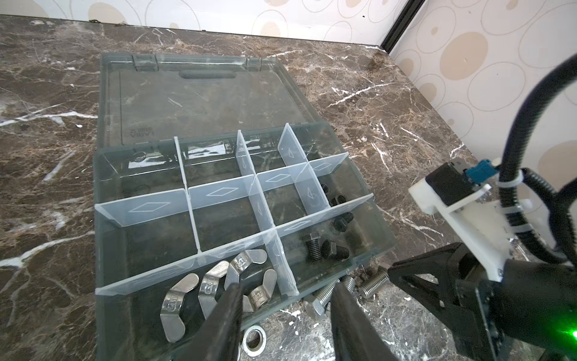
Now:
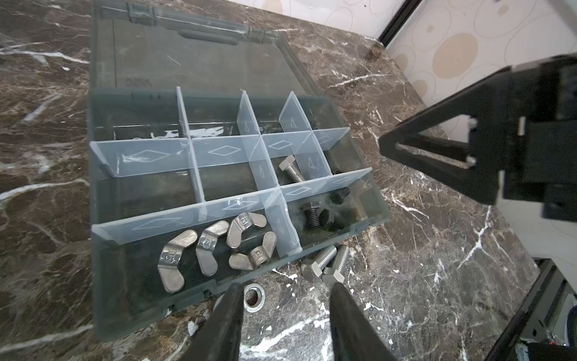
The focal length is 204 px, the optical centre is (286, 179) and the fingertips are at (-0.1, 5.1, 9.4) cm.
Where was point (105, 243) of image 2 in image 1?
[110, 298]
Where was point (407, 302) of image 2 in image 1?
[421, 333]
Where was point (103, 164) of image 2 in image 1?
[108, 219]
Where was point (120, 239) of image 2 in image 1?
[126, 291]
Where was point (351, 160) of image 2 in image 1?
[354, 182]
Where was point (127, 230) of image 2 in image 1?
[130, 285]
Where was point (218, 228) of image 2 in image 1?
[219, 269]
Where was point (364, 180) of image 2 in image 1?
[369, 202]
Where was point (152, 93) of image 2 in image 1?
[152, 145]
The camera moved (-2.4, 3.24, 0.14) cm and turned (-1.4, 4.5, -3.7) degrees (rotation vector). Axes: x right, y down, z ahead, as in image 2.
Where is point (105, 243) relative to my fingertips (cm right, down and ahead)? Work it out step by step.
Match in image 1: (110, 298)
Lens distortion: small
Corrected for the turn = (110, 298) rotated by (1.4, -4.5, 3.7) degrees = (75, 287)
Parallax in y = 287 − 243 = 44 px
Pixels from centre = 287 − 179 = 108 px
Depth = (focal length × move down − pixels from centre × move ahead) / parallax = (204 × 3.24 − 108 × 0.14) / 44 = (660.96 − 15.12) / 44 = 645.84 / 44 = 14.7 cm
Right of the camera ≈ -13.2 cm
Down from the camera ≈ 4.3 cm
Offset = (right, down, depth) − fingertips = (-13.2, 4.3, 14.7) − (-0.1, 5.1, 9.4) = (-13.1, -0.8, 5.3) cm
Would closing now pinch that exact spot? no
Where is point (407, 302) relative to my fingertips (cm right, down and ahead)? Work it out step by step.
Match in image 1: (421, 333)
Lens distortion: small
Corrected for the turn = (421, 333) rotated by (1.4, -4.5, 3.7) degrees = (388, 326)
Parallax in y = 326 − 302 = 24 px
Pixels from centre = 326 − 179 = 147 px
Depth = (focal length × move down − pixels from centre × move ahead) / parallax = (204 × 3.24 − 147 × 0.14) / 24 = (660.96 − 20.58) / 24 = 640.38 / 24 = 26.7 cm
Right of the camera ≈ 15.8 cm
Down from the camera ≈ 15.1 cm
Offset = (right, down, depth) − fingertips = (15.8, 15.1, 26.7) − (-0.1, 5.1, 9.4) = (15.9, 10.0, 17.3) cm
Would closing now pinch that exact spot? no
